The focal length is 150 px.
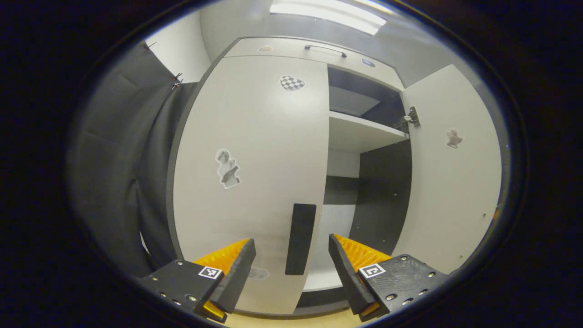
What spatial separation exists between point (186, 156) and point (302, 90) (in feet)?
0.832

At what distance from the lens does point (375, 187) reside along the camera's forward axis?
1.453ft

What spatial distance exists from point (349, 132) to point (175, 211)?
1.451 feet

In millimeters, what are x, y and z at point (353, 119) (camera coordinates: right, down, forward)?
(137, -116, 286)

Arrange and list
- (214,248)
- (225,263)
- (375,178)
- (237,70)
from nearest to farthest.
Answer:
(225,263)
(214,248)
(237,70)
(375,178)

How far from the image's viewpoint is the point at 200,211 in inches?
7.87

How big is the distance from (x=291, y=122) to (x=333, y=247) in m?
0.214

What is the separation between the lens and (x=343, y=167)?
0.556 meters

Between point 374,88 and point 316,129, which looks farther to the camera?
point 374,88

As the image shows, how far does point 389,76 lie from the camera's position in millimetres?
290

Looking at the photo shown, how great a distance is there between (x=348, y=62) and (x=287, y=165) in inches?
14.23

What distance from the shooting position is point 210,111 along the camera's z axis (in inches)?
8.65

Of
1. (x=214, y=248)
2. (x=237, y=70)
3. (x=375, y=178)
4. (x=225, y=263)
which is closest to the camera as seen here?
(x=225, y=263)

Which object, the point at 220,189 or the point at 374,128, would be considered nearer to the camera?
the point at 220,189

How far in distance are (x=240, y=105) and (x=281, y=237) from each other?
0.266m

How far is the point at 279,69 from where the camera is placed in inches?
9.79

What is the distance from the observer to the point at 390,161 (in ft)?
1.243

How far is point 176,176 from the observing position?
199mm

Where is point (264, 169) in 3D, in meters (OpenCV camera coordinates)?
(-0.040, 0.006, 0.222)

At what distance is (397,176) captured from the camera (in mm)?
341

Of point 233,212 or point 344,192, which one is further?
point 344,192

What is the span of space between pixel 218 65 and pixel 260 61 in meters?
0.104

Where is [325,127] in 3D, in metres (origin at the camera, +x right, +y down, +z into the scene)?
(0.060, -0.075, 0.242)
